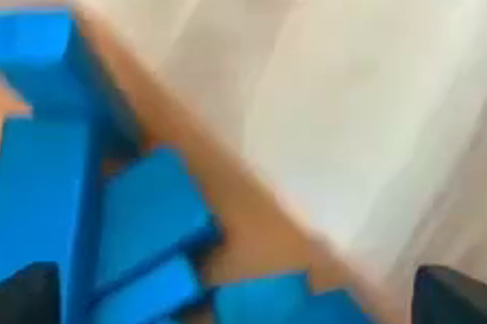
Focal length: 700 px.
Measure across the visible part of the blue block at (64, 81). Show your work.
Real span ≈ 2.5 cm
Edge pixels: (33, 110), (94, 55)
Span in the image = √((94 - 33)² + (110 - 55)²) = 82 px
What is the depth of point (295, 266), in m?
0.230
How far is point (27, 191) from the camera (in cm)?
20.5
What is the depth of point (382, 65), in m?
0.237
